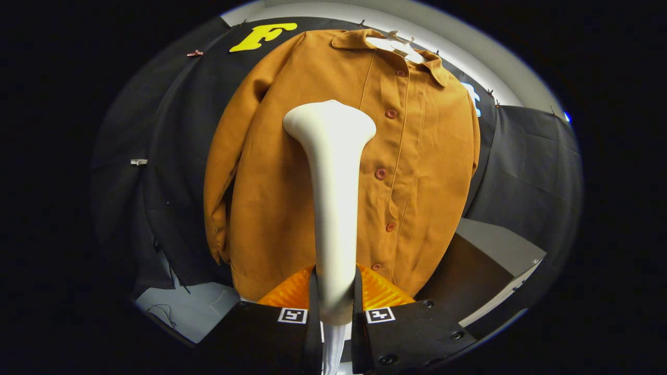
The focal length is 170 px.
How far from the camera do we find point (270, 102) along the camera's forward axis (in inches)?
6.74

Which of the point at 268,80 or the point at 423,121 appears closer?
the point at 268,80

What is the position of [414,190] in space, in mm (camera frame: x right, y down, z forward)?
(107, -6, 222)

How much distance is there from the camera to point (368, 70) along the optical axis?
7.14 inches

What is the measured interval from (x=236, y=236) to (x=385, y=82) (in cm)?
32.0

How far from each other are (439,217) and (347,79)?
10.63 inches

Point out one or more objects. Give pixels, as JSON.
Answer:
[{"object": "grey box-shaped block", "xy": [495, 245]}, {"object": "pale grey ceiling band", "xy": [469, 47]}]

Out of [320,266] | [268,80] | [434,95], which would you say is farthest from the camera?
[434,95]

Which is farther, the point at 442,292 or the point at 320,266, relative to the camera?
the point at 442,292

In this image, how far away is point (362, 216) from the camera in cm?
21.5

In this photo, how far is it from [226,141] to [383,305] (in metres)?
0.24

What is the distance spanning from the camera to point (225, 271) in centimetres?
71.2

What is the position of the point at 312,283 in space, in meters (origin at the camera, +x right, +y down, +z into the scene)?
(-0.017, 0.071, 0.103)

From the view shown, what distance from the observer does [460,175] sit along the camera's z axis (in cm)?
22.5

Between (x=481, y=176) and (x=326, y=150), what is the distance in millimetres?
1111

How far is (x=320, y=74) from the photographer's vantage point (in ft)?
0.57

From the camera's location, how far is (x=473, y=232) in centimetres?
27.0

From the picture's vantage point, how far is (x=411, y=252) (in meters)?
0.24
